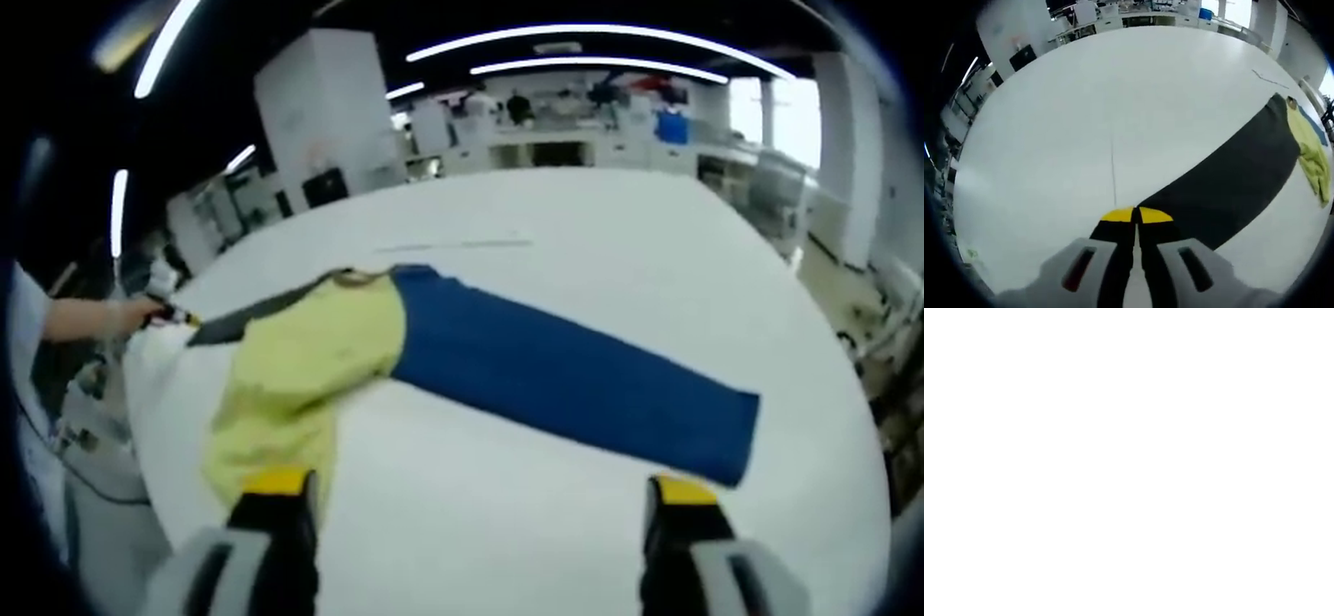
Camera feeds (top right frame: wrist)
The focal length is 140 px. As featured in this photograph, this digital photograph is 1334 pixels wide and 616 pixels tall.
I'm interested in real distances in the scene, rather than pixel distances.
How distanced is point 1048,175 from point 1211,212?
0.676 ft

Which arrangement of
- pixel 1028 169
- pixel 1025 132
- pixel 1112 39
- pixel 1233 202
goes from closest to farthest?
pixel 1233 202
pixel 1028 169
pixel 1025 132
pixel 1112 39

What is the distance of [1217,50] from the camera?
317 millimetres

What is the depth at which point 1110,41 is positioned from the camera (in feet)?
1.317

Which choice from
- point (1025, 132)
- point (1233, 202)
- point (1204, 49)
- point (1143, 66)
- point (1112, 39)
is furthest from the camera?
point (1112, 39)

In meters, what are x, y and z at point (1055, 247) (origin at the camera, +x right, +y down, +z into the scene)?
(-0.096, 0.118, 0.110)

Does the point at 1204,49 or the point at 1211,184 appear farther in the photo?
the point at 1204,49

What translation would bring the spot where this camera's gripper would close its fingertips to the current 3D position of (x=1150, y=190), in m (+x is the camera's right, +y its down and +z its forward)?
(0.018, -0.009, 0.013)

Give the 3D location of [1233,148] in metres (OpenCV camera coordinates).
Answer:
(0.129, -0.004, 0.144)

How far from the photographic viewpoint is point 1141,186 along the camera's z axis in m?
0.140

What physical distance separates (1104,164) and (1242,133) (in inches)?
7.89

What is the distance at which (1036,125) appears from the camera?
0.209 metres

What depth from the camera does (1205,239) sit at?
0.101 meters

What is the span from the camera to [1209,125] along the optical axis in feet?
0.549

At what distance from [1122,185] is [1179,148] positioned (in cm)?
7.9

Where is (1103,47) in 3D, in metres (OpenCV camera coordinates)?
(-0.113, -0.369, 0.369)

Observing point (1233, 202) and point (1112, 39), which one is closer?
point (1233, 202)

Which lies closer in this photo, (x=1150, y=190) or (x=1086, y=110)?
(x=1150, y=190)

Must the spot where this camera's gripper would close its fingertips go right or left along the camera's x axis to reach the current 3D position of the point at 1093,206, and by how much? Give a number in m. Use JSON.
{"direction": "left", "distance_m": 0.043}

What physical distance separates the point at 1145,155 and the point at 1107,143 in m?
0.052

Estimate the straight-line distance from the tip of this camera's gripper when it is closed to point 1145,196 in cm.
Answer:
1.7

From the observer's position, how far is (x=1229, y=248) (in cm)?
9.1

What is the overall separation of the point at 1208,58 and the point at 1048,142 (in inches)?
17.03

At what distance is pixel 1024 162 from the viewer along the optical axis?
0.565 feet

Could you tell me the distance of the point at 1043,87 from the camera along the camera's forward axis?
0.284 metres

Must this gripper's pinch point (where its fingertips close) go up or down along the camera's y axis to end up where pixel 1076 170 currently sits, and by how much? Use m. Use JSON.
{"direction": "up", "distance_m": 0.026}

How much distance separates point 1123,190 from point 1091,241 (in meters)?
0.081
